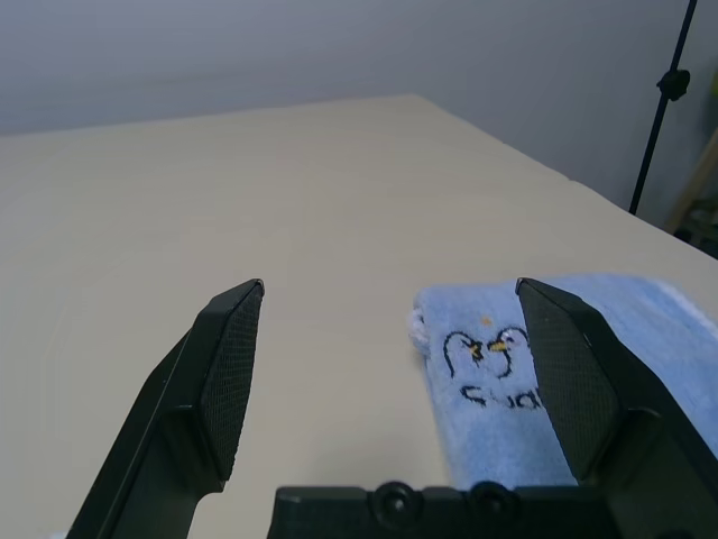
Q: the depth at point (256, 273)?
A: Seen from the camera, point (256, 273) lies at a depth of 34.4 cm.
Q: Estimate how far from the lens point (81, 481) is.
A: Looking through the camera, point (81, 481) is about 20.4 cm away.
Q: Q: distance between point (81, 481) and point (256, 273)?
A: Measured point to point, point (81, 481) and point (256, 273) are 17.7 cm apart.
